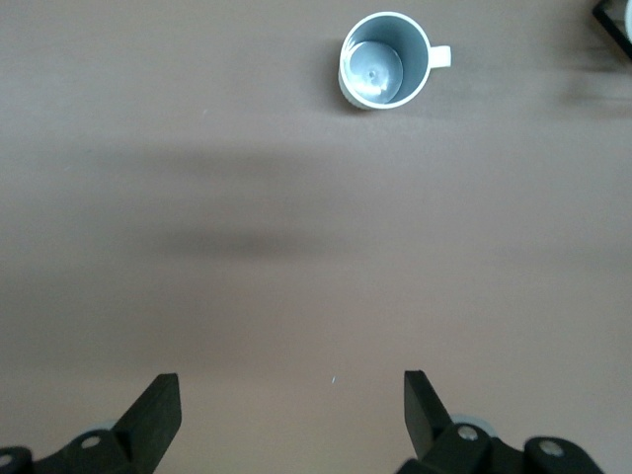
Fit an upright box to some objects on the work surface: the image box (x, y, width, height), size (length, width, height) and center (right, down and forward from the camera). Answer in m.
white mug: [339, 12, 112, 98]; [0.091, 0.085, 0.088]; [0.066, -0.171, 0.389] m

